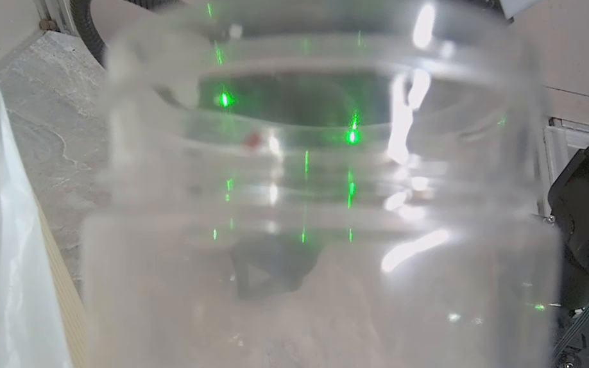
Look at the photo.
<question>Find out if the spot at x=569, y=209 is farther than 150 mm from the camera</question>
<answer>yep</answer>
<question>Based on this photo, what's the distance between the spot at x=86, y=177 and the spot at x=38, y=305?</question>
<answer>431 mm</answer>
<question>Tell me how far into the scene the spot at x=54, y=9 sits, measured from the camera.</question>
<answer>756 mm</answer>
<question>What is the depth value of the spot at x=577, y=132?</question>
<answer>646 mm</answer>
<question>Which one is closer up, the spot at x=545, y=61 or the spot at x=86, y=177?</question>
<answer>the spot at x=86, y=177</answer>
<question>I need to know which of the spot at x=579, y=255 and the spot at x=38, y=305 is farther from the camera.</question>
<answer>the spot at x=579, y=255</answer>
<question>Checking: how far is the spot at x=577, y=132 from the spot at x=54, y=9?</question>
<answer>826 mm</answer>
